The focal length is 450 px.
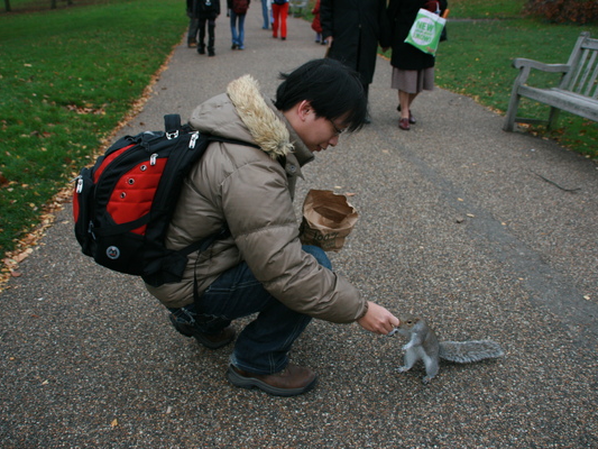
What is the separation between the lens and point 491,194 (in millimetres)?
4155

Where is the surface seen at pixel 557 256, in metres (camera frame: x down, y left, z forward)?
(0.23, -1.85, 3.23)

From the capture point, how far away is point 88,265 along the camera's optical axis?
317 centimetres

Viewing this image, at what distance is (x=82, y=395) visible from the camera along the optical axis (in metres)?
2.13

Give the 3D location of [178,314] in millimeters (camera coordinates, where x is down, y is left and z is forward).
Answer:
(402, 534, 2002)

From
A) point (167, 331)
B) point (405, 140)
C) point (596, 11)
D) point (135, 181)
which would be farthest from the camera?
point (596, 11)

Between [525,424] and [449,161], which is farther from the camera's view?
[449,161]

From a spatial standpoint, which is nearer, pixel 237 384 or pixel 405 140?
pixel 237 384

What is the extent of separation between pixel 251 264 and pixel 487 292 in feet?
6.22

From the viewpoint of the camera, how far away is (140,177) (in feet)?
5.15

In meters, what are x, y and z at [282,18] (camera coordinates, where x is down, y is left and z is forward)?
(-5.94, 0.49, 12.98)

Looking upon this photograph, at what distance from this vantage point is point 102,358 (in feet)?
7.70

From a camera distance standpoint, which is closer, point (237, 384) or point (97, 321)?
point (237, 384)

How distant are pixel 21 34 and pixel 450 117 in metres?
14.3

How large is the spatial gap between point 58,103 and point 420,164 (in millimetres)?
4956

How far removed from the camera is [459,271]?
3.08 metres

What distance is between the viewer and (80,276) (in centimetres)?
304

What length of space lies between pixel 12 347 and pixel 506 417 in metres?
2.51

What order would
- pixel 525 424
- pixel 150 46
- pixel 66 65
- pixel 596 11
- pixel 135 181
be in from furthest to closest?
pixel 596 11
pixel 150 46
pixel 66 65
pixel 525 424
pixel 135 181

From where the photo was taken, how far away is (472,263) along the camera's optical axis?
3159 mm

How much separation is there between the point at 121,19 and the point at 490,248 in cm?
1675

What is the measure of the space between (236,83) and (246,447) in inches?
58.9

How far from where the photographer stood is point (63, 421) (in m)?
1.99
